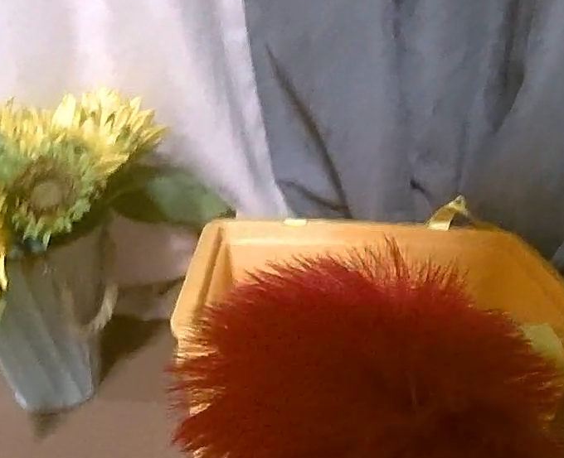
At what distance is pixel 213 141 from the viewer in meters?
0.471

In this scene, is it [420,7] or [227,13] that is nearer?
[420,7]

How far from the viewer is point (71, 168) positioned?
1.033 ft

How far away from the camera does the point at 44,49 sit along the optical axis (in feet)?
1.408

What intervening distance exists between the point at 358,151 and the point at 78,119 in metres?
0.247

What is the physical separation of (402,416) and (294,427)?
0.054 feet

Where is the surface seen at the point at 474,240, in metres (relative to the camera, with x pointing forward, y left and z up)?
(0.439, -0.172, -0.007)

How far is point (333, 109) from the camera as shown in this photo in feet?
1.473

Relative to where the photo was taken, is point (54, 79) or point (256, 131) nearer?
point (54, 79)

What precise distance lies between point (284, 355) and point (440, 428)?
0.088 ft

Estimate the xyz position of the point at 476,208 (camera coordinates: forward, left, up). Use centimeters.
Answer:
(46.7, -18.5, 2.4)

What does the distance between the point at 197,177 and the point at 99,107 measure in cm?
13.2

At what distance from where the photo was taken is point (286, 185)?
1.846ft

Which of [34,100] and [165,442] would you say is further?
[34,100]

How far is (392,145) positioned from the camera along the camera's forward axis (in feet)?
1.508

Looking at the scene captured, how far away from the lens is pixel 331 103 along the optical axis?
0.448 meters

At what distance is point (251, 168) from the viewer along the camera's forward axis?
0.509 meters

